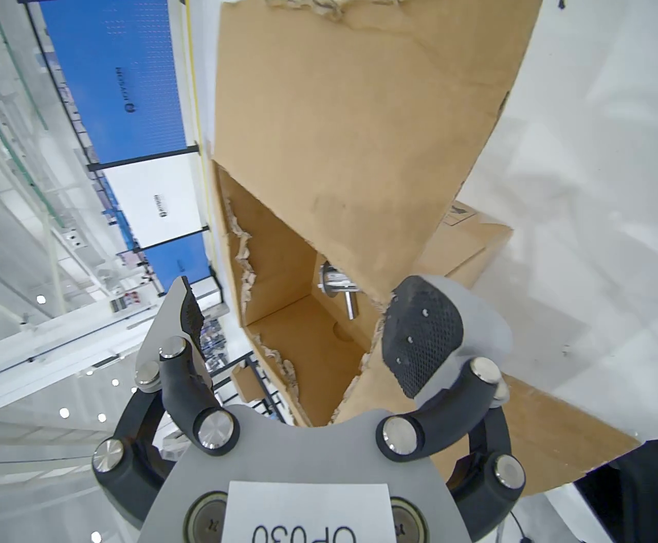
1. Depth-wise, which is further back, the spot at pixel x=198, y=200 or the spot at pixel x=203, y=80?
It would be the spot at pixel x=198, y=200.
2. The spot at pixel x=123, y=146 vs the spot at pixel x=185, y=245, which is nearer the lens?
The closer one is the spot at pixel x=123, y=146.
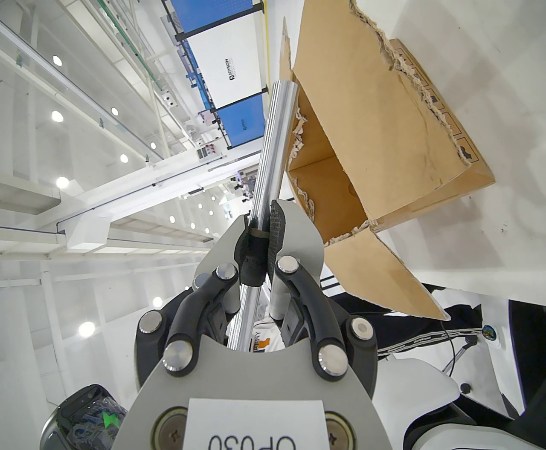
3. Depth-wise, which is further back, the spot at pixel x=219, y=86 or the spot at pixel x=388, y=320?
It would be the spot at pixel x=219, y=86.
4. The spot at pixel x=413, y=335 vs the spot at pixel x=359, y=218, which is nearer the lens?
The closer one is the spot at pixel x=359, y=218.
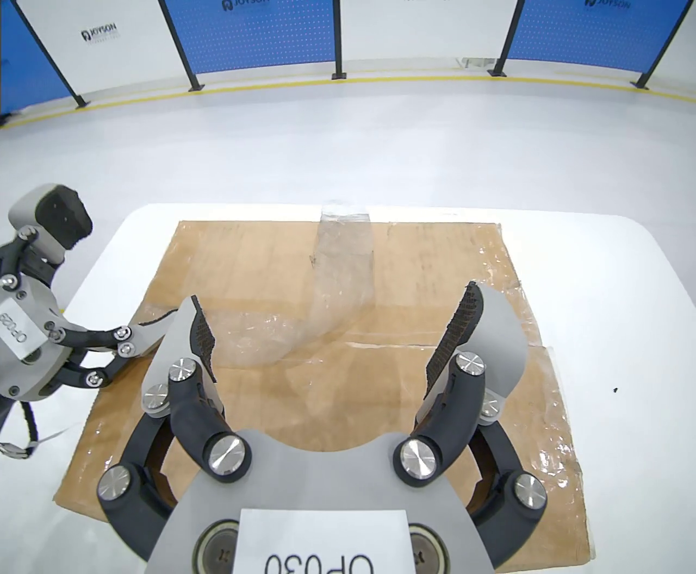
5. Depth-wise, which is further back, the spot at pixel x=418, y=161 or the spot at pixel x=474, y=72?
It would be the spot at pixel x=474, y=72.
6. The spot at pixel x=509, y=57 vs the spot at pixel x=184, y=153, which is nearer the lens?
The closer one is the spot at pixel x=184, y=153.
